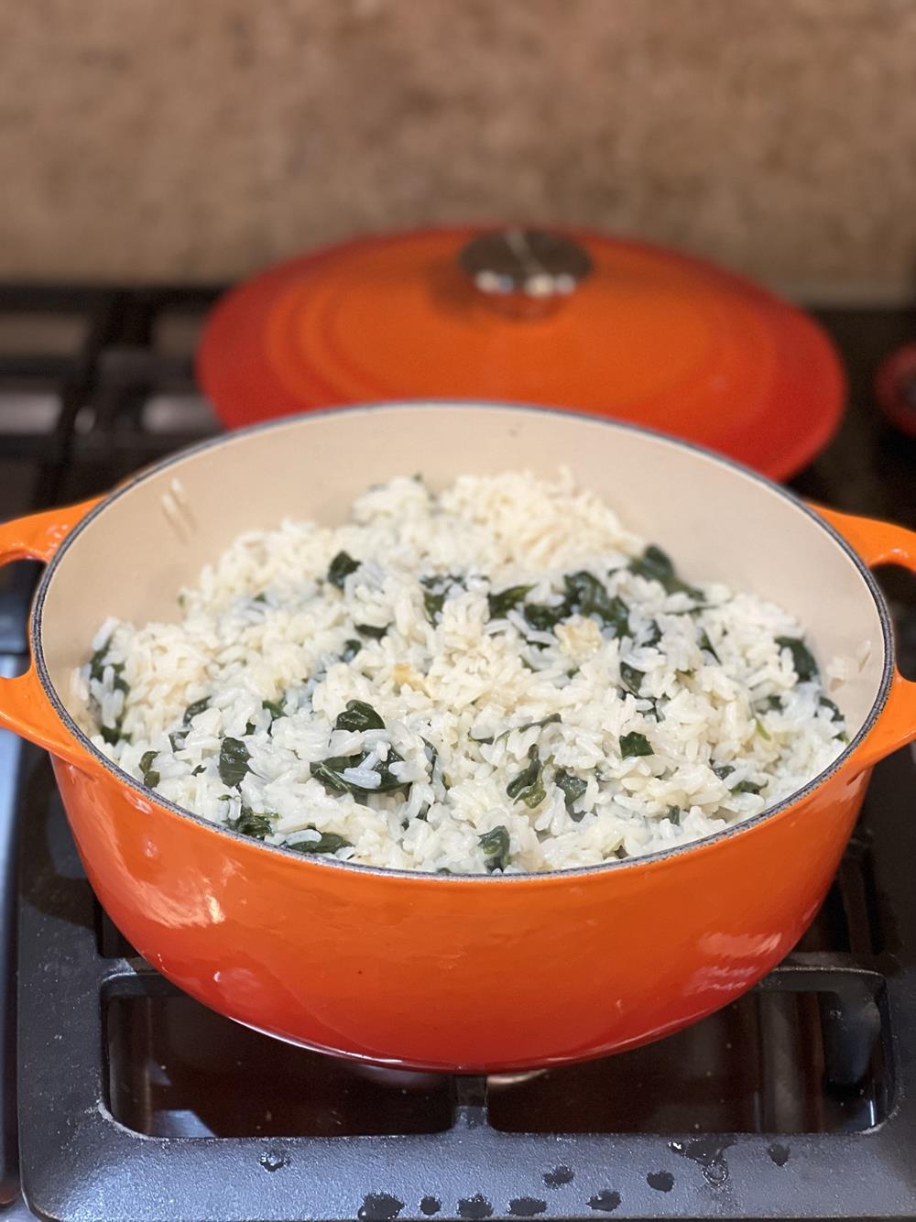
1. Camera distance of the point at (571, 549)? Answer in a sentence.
I'd say 27.4 inches.
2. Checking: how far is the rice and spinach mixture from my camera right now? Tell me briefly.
About 24.5 inches from the camera.
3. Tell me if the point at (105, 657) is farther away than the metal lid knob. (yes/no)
No.
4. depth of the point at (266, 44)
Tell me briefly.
35.5 inches, roughly.
